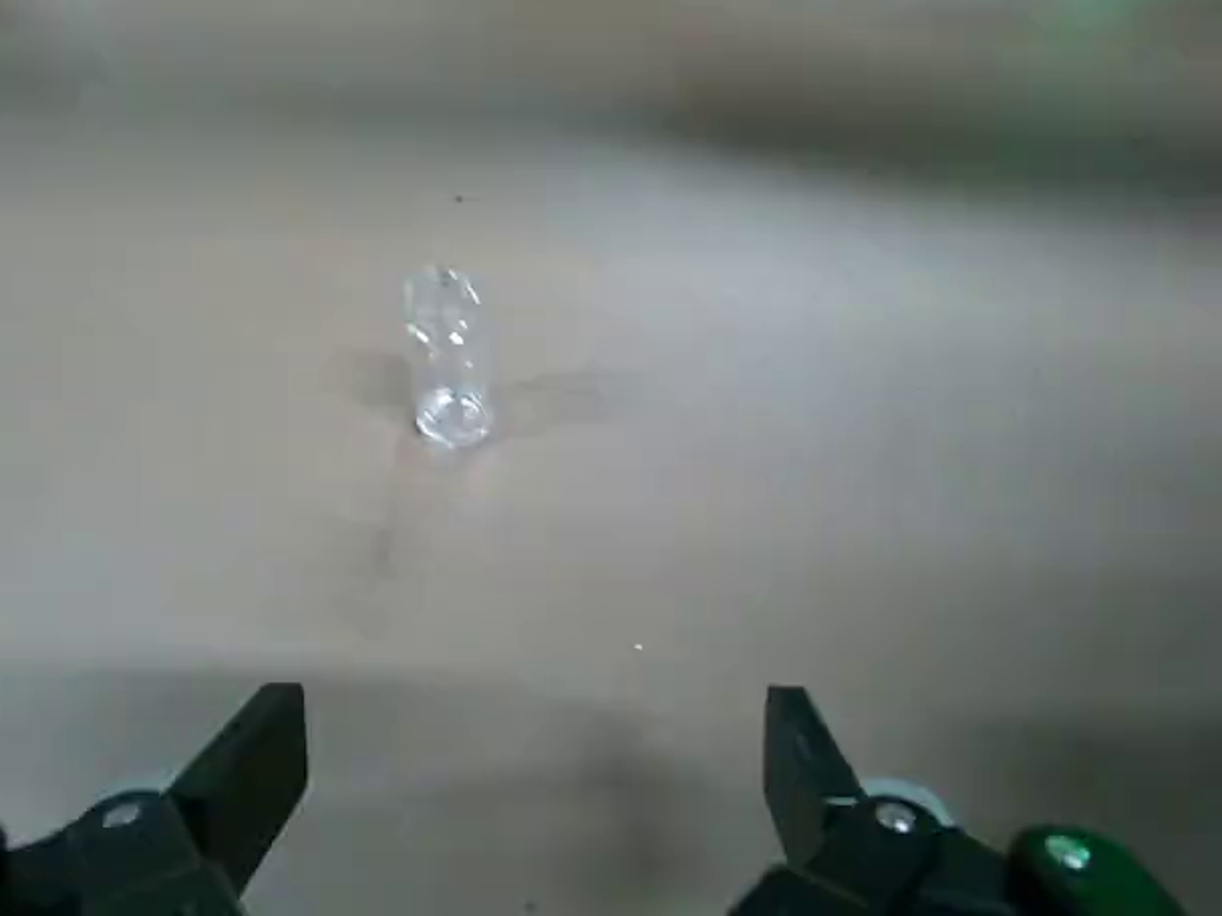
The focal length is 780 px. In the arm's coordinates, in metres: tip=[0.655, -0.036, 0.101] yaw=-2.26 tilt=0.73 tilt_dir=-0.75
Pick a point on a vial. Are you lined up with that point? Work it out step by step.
Vial: at (441, 300)
Going straight down, the gripper lands at: (540, 790)
Error right in the image ≈ -0.052 m
Error up in the image ≈ 0.200 m
Image right, in the arm's axes = (cos(yaw), sin(yaw)) = (cos(-2.26), sin(-2.26)) = (-0.636, -0.772)
Image up, in the arm's axes = (-sin(yaw), cos(yaw)) = (0.772, -0.636)
Move = error right × image right + error up × image up = -0.052 × (-0.636, -0.772) + 0.200 × (0.772, -0.636) = (0.187, -0.087) m
Target = tip + move = (0.655, -0.036) + (0.187, -0.087) = (0.842, -0.123) m
Distance to move = √(0.187² + (-0.087)²) = 0.206 m
Lined up (within 0.02 m)? 0.206 ≥ 0.02, so no
